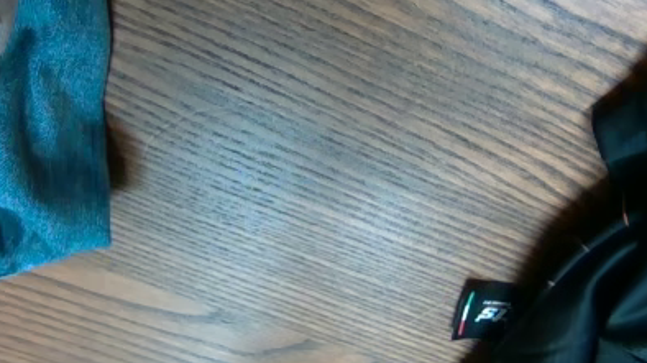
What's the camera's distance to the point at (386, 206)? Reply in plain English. The estimated depth of the point at (386, 206) from the camera is 17.7cm.
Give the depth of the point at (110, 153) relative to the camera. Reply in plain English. Measured from the camera, the point at (110, 153) is 17.5cm away.
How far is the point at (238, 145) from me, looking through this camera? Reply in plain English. In this image, the depth of the point at (238, 145) is roughly 16.9cm.
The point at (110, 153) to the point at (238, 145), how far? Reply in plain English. The segment joining the point at (110, 153) and the point at (238, 145) has a length of 4.3cm.
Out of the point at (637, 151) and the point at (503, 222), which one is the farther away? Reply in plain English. Ranking the point at (637, 151) and the point at (503, 222) by depth, the farther comes out as the point at (503, 222).
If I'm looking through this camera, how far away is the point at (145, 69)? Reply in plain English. By my estimate, the point at (145, 69) is 15.8cm from the camera.
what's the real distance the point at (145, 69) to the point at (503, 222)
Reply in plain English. Straight-line distance, the point at (145, 69) to the point at (503, 222): 12.2cm.
